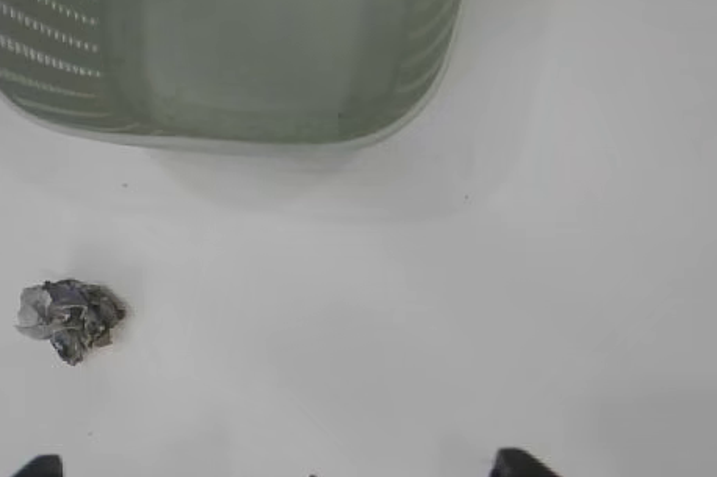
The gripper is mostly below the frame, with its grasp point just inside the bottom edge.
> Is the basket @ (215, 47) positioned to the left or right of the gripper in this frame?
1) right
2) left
2) left
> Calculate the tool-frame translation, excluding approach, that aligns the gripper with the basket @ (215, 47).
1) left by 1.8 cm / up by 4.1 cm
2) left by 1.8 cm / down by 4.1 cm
1) left by 1.8 cm / up by 4.1 cm
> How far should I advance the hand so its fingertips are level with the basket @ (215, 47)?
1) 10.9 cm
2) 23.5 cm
2) 23.5 cm
